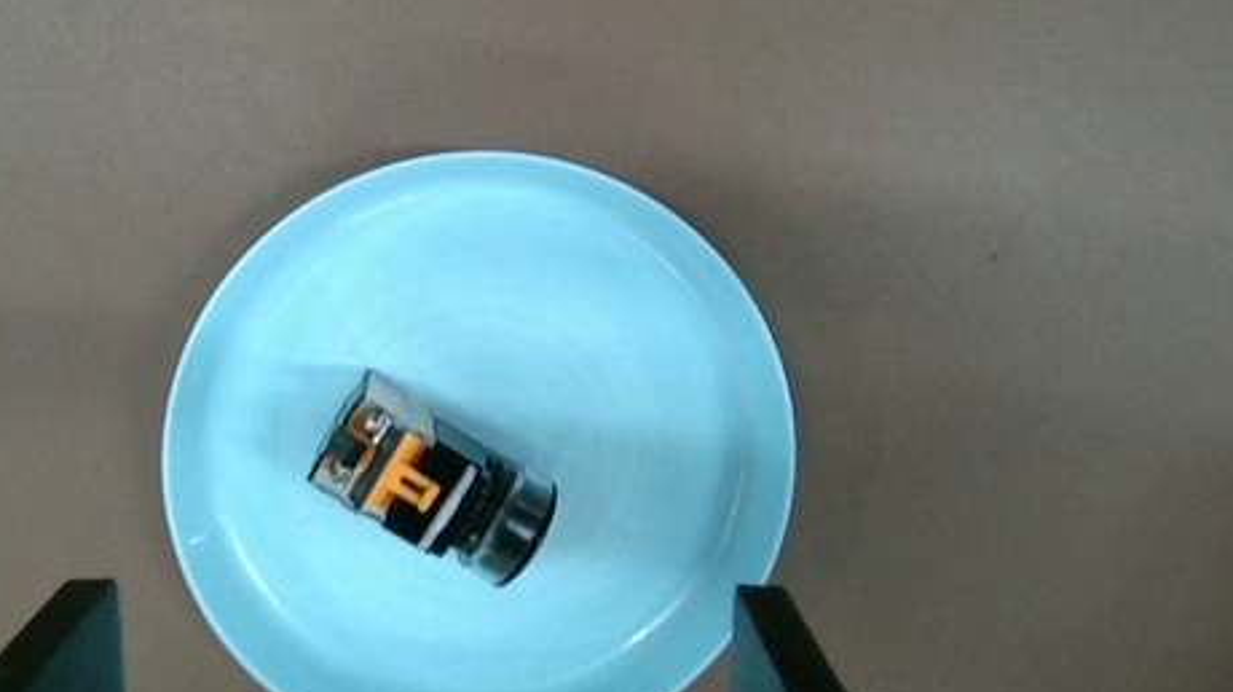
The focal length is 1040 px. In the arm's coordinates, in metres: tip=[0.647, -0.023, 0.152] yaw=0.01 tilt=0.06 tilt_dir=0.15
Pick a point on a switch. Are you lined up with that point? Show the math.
Switch: at (430, 481)
Spot straight below the gripper: (429, 436)
Error right in the picture ≈ 0.000 m
Error up in the picture ≈ -0.012 m
Picture right, in the arm's axes = (cos(yaw), sin(yaw)) = (cos(0.01), sin(0.01)) = (1.000, 0.010)
Picture up, in the arm's axes = (-sin(yaw), cos(yaw)) = (-0.010, 1.000)
Move = error right · picture right + error up · picture up = 0.000 · (1.000, 0.010) + (-0.012) · (-0.010, 1.000) = (0.000, -0.012) m
New position = tip + move = (0.647, -0.023) + (0.000, -0.012) = (0.647, -0.035) m
Distance to move = √(0.000² + (-0.012)²) = 0.012 m
Lined up (within 0.02 m)? 0.012 < 0.02, so yes
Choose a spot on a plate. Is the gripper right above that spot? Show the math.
Plate: at (564, 291)
Spot straight below the gripper: (429, 436)
Error right in the picture ≈ 0.041 m
Error up in the picture ≈ 0.037 m
Picture right, in the arm's axes = (cos(yaw), sin(yaw)) = (cos(0.01), sin(0.01)) = (1.000, 0.010)
Picture up, in the arm's axes = (-sin(yaw), cos(yaw)) = (-0.010, 1.000)
Move = error right · picture right + error up · picture up = 0.041 · (1.000, 0.010) + 0.037 · (-0.010, 1.000) = (0.041, 0.037) m
New position = tip + move = (0.647, -0.023) + (0.041, 0.037) = (0.688, 0.014) m
Distance to move = √(0.041² + 0.037²) = 0.055 m
Lined up (within 0.02 m)? 0.055 ≥ 0.02, so no
